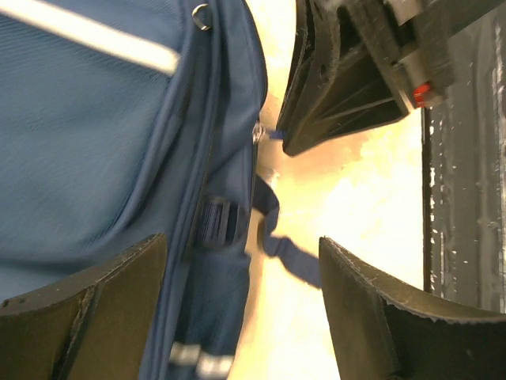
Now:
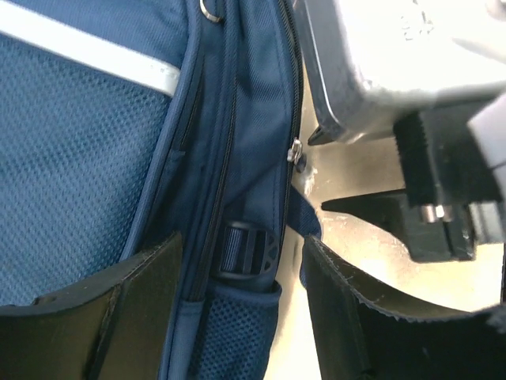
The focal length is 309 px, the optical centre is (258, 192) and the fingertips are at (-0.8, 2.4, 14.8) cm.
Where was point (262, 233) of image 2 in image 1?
[234, 207]
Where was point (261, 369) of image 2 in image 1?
[234, 330]
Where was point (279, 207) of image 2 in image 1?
[247, 183]
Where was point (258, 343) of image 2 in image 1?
[232, 305]
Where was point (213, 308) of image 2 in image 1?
[196, 274]
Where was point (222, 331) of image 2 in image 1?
[203, 295]
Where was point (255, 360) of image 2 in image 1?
[231, 321]
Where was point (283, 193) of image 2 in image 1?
[250, 171]
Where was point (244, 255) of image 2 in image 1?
[219, 226]
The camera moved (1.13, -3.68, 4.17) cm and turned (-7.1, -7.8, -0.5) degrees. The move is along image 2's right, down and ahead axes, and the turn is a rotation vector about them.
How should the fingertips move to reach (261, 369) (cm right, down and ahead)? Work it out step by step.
In image 1: (234, 330)
Lens distortion: small
Corrected for the turn = (234, 330) rotated by (7.1, 7.8, 0.5) degrees = (275, 286)
Parallax in y = 286 - 369 = -83 px
Pixels from centre = 286 - 192 = 94 px
Depth = (focal length * move down - pixels from centre * move ahead) / parallax = (309 * (-3.68) - 94 * 4.17) / (-83) = (-1137.12 - 391.98) / (-83) = -1529.1 / (-83) = 18.4 cm
Right of the camera = (x - centre x) * depth / focal length = (261 - 258) * 18.4 / 309 = 0.2 cm
Down from the camera = (y - centre y) * depth / focal length = (369 - 192) * 18.4 / 309 = 10.5 cm
Offset = (right, down, depth) - fingertips = (0.2, 10.5, 18.4) - (-0.8, 2.4, 14.8) = (1.0, 8.1, 3.6) cm
Between the fingers? no
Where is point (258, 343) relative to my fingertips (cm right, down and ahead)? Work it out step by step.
In image 1: (232, 305)
Lens distortion: small
Corrected for the turn = (232, 305) rotated by (7.1, 7.8, 0.5) degrees = (274, 263)
Parallax in y = 263 - 343 = -80 px
Pixels from centre = 263 - 192 = 71 px
Depth = (focal length * move down - pixels from centre * move ahead) / parallax = (309 * (-3.68) - 71 * 4.17) / (-80) = (-1137.12 - 296.07) / (-80) = -1433.19 / (-80) = 17.9 cm
Right of the camera = (x - centre x) * depth / focal length = (258 - 258) * 17.9 / 309 = 0.0 cm
Down from the camera = (y - centre y) * depth / focal length = (343 - 192) * 17.9 / 309 = 8.7 cm
Offset = (right, down, depth) - fingertips = (0.0, 8.7, 17.9) - (-0.8, 2.4, 14.8) = (0.8, 6.3, 3.1) cm
Between the fingers? no
